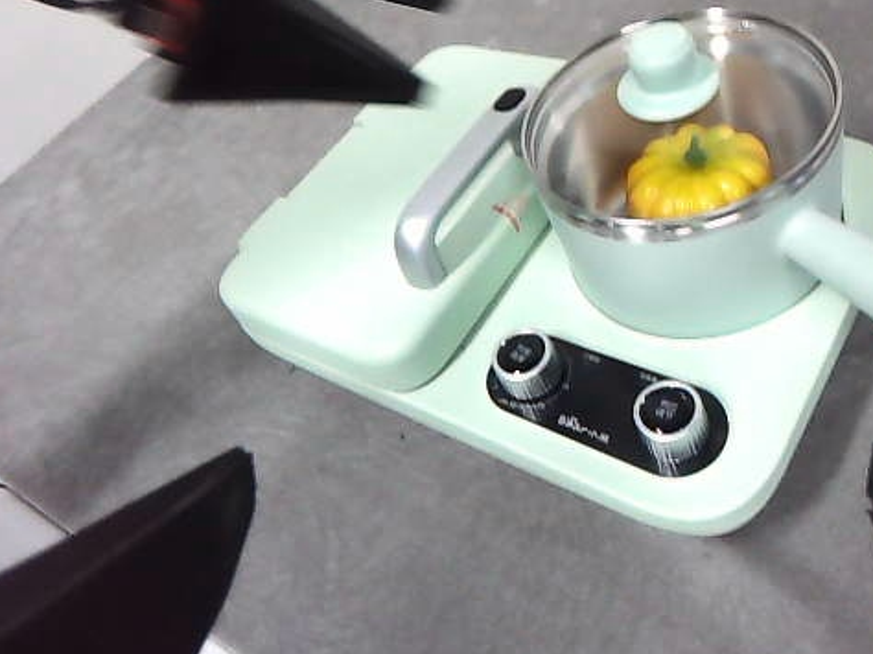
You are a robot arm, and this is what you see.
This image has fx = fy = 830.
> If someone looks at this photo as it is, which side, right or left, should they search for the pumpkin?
Right
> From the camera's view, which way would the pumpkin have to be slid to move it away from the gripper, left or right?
Right
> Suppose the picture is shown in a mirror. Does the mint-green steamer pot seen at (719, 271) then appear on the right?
No
